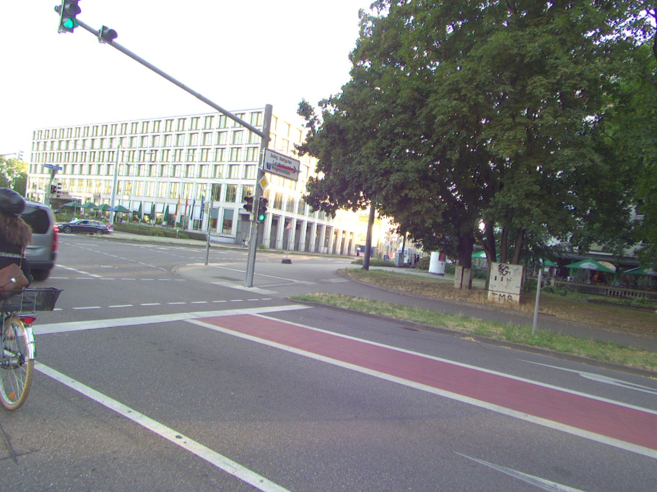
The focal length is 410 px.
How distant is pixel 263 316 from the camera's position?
9218 mm

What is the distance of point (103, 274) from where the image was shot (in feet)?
42.7

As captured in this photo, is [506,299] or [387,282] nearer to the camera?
[506,299]

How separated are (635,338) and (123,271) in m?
17.1

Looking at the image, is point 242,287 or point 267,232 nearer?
point 242,287

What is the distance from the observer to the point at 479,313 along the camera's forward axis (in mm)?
14241

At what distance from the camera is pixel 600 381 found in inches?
276

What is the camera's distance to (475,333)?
9948mm

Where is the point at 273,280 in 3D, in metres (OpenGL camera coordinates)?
(-2.41, -1.44, -17.49)

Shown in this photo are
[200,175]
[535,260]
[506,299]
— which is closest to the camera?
[506,299]

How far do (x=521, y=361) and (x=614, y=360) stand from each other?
2.30m

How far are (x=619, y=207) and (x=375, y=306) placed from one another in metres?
11.2

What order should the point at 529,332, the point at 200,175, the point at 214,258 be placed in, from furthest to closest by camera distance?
the point at 200,175, the point at 214,258, the point at 529,332

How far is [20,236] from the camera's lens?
3305 millimetres

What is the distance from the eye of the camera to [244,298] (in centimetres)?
1183

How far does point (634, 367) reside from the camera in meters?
8.31

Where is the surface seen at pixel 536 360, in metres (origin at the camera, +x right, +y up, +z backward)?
(4.20, -2.24, -8.25)

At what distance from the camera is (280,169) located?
14790 millimetres

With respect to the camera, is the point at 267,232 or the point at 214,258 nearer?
the point at 214,258

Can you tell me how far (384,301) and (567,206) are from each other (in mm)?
7803

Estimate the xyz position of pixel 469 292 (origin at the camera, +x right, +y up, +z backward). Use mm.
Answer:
(6327, -1990, -18226)

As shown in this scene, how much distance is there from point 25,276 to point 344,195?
53.4 ft

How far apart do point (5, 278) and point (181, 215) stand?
79292 mm
